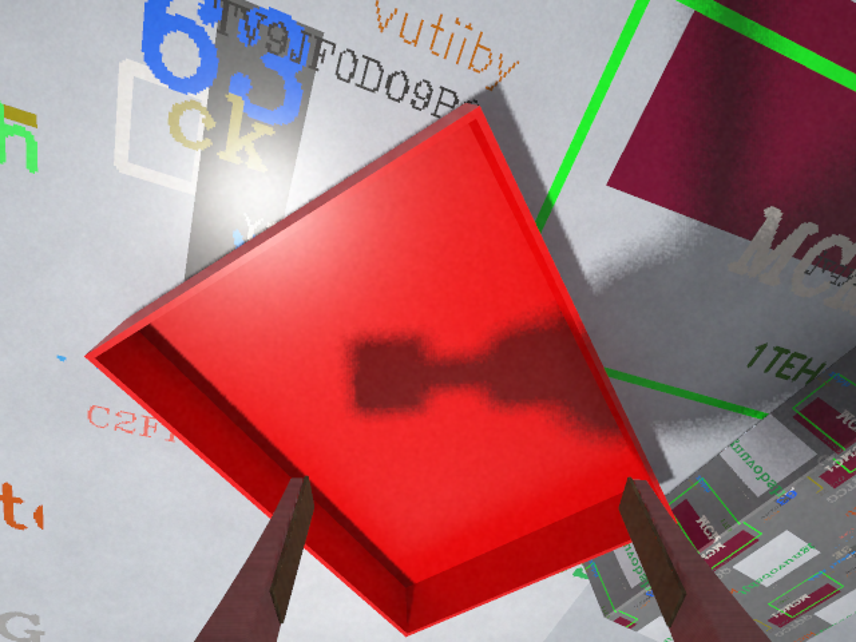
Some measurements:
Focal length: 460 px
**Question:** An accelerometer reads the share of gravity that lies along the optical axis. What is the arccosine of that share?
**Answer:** about 28 deg

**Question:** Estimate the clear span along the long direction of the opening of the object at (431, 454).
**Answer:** about 181 millimetres

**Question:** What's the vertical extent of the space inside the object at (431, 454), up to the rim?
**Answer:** about 22 millimetres

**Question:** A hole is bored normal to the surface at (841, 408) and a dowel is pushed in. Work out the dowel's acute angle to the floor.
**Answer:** about 0 deg

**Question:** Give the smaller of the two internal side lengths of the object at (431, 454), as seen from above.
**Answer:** about 130 millimetres

